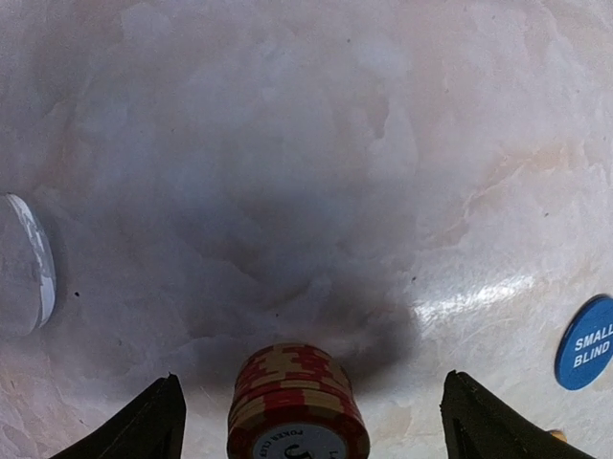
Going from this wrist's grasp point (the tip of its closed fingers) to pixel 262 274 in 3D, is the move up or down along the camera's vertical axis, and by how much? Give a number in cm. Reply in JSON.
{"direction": "up", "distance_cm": 3.7}

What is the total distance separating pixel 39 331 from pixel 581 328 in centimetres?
23.5

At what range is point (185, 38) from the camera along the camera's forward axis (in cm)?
9.2

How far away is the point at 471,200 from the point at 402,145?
30 mm

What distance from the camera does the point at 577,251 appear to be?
0.110 metres

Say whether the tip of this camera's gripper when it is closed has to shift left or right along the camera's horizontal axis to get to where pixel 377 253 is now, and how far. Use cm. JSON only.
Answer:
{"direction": "right", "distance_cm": 2.1}

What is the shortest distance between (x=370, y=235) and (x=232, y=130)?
53 millimetres

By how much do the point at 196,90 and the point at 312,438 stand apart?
0.106 metres

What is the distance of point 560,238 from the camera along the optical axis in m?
0.109

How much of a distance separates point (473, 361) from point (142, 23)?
0.566 feet

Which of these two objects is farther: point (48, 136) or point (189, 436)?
point (189, 436)

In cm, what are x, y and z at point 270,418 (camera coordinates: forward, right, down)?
(7.6, -0.9, 4.7)

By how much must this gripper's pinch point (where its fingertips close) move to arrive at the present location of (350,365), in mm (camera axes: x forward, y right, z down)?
(17, 13, -3)

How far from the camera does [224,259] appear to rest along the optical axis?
0.340ft

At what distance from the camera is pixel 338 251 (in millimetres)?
105

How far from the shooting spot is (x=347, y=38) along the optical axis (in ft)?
0.311

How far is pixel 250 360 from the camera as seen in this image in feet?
0.352

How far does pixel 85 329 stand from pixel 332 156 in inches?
4.30

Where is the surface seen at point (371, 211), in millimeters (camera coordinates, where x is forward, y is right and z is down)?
(103, 20, -6)

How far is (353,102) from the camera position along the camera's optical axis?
0.098 meters

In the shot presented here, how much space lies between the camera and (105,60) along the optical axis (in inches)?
3.59

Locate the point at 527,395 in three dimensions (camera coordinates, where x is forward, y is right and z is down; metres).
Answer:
(0.120, 0.101, 0.076)

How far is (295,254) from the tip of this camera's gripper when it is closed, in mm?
45
